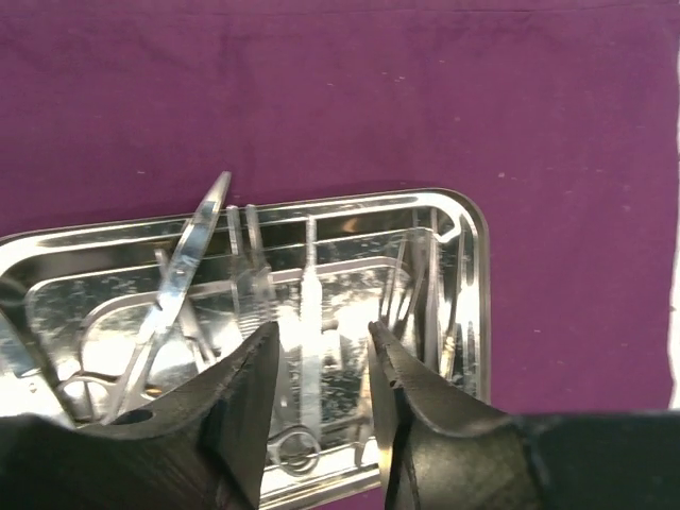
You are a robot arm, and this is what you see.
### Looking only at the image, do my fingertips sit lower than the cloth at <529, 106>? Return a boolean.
True.

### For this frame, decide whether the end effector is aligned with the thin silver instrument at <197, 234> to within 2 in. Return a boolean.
false

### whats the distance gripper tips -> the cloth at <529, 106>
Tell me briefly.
The separation between the fingertips and the cloth at <529, 106> measures 7.3 in.

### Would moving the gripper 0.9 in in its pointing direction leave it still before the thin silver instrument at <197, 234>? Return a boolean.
true

